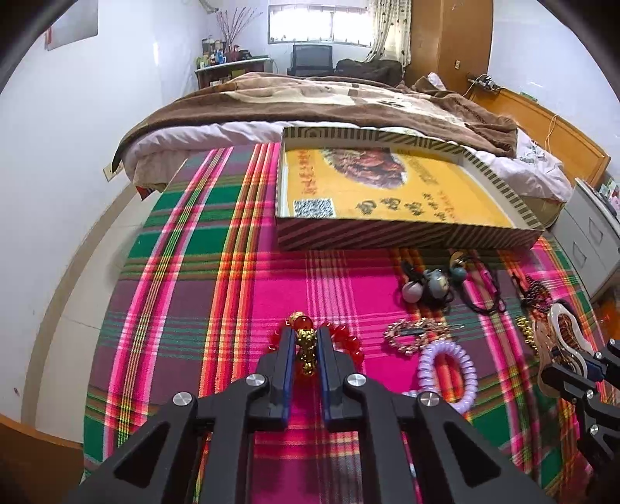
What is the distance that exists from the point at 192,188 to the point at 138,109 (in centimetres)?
162.0

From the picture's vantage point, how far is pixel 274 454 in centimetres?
10.2

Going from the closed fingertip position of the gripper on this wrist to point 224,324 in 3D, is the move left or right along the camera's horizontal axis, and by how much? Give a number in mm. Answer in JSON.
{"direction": "left", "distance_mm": 56}

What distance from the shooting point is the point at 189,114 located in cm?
55.1

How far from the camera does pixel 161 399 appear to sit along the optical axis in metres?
0.115

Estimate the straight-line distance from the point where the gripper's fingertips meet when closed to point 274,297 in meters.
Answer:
0.047

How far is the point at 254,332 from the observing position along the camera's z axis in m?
0.151

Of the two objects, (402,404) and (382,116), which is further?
(382,116)

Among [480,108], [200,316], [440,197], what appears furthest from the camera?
[480,108]

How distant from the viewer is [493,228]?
0.178 metres

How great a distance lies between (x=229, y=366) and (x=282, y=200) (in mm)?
171

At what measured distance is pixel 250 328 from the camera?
0.152 meters

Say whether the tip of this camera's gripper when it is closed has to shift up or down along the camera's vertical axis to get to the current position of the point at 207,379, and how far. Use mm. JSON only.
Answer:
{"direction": "down", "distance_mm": 33}

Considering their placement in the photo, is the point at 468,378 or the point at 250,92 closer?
the point at 468,378

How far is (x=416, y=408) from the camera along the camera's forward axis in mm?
64

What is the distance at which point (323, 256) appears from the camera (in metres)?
0.193

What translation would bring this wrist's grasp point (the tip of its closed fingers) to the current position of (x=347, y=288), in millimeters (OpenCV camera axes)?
(30, -22, 44)

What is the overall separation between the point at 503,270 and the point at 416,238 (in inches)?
4.57

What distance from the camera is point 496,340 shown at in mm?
142

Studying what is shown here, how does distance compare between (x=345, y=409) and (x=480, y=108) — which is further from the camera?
(x=480, y=108)

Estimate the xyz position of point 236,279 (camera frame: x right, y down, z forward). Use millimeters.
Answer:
(-55, 6, 177)

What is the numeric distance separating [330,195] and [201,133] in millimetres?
515

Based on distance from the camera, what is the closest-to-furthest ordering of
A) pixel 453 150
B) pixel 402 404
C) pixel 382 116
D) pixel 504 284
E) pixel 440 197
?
pixel 402 404 → pixel 504 284 → pixel 440 197 → pixel 453 150 → pixel 382 116

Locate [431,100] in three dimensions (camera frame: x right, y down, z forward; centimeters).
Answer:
(88.2, -121.3, 119.8)

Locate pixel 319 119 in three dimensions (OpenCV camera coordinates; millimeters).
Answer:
(34, -438, 589)

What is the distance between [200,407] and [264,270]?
0.415ft

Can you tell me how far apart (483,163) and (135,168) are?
88.1 centimetres
